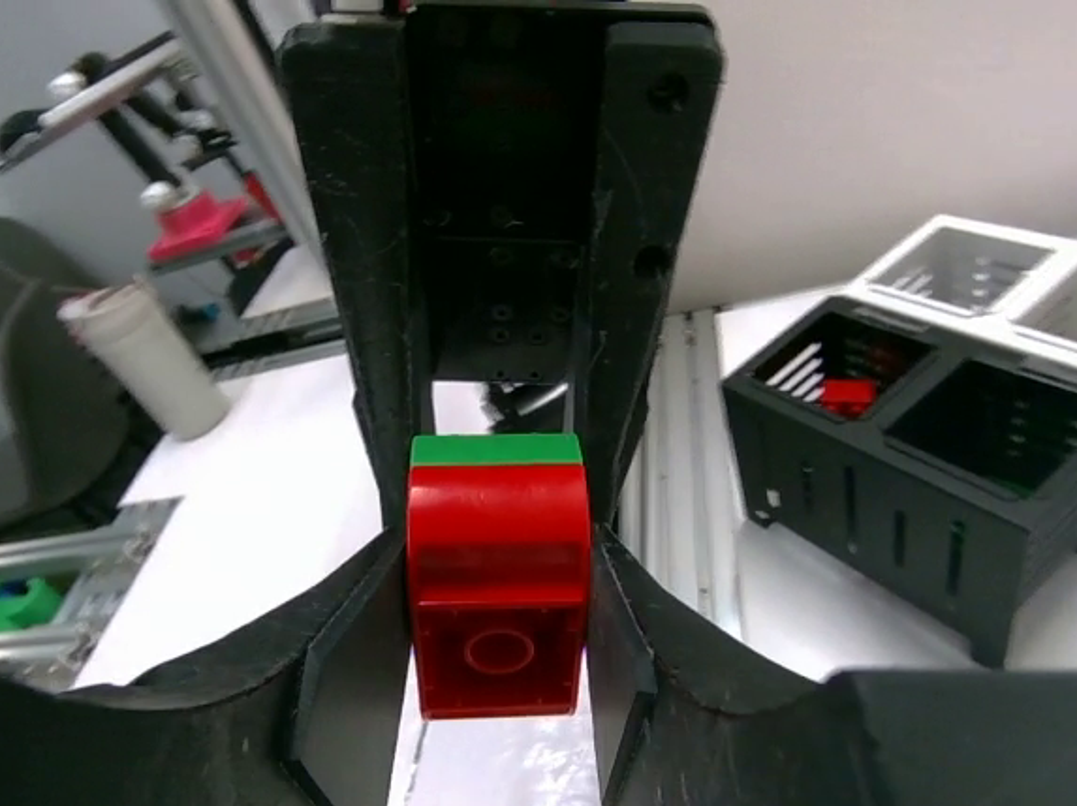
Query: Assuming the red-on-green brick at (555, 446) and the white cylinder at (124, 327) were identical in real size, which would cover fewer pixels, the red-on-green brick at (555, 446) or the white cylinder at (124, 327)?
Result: The white cylinder
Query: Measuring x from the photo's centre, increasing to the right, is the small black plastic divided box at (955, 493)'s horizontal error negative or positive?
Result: Positive
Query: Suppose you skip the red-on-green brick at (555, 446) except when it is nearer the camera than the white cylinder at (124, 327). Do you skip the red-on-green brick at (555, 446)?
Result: No
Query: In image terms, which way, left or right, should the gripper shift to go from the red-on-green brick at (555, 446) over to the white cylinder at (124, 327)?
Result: Left
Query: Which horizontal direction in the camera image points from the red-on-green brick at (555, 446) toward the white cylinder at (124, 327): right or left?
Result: Left
